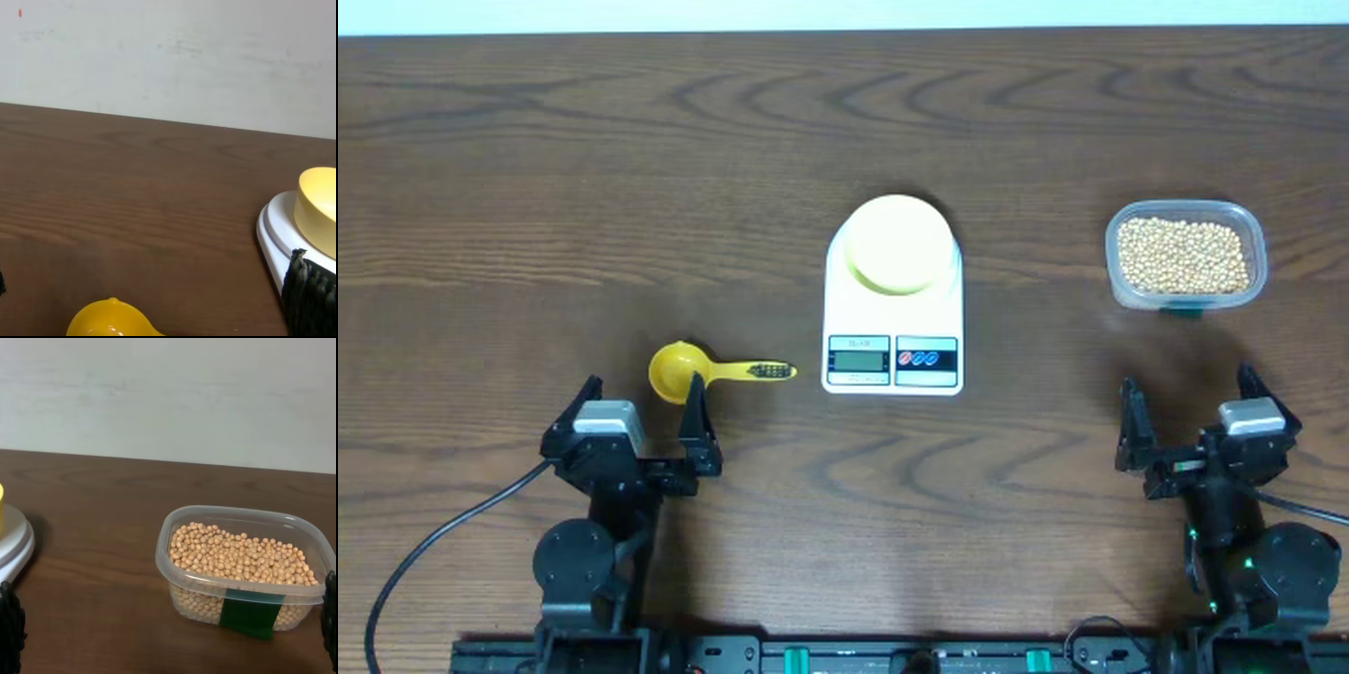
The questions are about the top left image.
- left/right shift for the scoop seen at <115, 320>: 2.2 cm left
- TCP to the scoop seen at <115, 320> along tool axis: 8.2 cm
